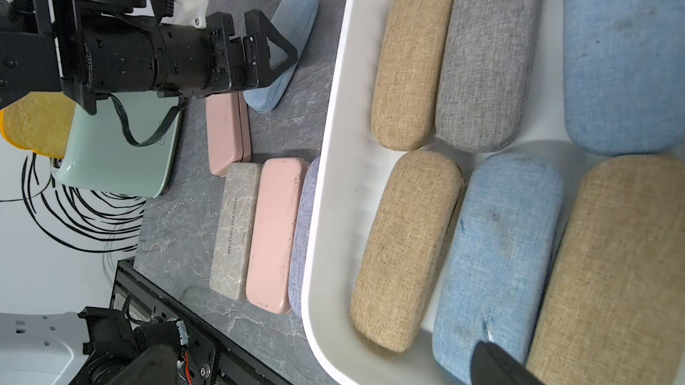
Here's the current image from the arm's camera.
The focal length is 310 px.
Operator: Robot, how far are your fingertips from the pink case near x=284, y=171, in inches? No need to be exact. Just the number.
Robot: 11
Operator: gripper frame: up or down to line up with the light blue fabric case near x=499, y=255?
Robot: down
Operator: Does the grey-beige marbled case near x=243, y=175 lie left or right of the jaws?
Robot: left
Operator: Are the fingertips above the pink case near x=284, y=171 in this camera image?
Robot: no
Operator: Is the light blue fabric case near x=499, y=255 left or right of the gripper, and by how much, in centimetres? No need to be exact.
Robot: 11 to the right
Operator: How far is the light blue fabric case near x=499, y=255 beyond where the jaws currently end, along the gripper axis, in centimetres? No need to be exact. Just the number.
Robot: 10
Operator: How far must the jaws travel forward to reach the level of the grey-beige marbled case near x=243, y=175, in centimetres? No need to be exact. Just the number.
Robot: 30
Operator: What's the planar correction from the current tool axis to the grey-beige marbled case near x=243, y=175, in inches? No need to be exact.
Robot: 4 to the left and 3 down
